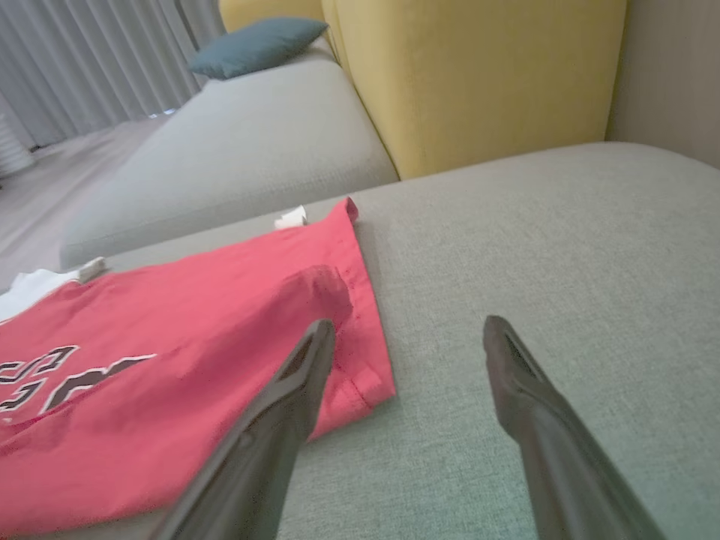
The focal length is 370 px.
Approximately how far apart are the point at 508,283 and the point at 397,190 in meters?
0.20

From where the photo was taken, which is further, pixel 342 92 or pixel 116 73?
pixel 116 73

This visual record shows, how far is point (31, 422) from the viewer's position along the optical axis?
8.89 inches

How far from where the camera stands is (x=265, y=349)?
198mm

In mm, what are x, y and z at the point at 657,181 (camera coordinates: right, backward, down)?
(267, -307, -81)

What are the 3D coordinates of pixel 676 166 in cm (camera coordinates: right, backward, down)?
(31.0, -33.2, -10.4)

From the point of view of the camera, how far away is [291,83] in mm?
1086

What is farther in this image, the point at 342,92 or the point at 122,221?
the point at 342,92

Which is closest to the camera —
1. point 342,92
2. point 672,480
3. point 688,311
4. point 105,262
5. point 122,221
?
point 672,480

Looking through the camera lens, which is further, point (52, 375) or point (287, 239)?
point (287, 239)

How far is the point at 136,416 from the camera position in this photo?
202 millimetres

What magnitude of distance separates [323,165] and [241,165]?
0.453 feet

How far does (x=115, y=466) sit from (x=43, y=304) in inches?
8.95

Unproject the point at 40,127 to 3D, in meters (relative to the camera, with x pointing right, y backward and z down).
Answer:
(-2.717, -3.464, -1.216)

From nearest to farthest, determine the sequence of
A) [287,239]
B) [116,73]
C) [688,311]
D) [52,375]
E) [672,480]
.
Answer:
1. [672,480]
2. [688,311]
3. [52,375]
4. [287,239]
5. [116,73]

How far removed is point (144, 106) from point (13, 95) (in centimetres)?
100.8

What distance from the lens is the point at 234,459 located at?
0.215 feet

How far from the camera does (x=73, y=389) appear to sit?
0.25 meters

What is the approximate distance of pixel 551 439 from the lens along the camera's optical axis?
67mm

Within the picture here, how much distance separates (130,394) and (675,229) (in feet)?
1.22

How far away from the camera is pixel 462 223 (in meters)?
0.31

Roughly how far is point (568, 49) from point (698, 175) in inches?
9.32

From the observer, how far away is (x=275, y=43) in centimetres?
152.1
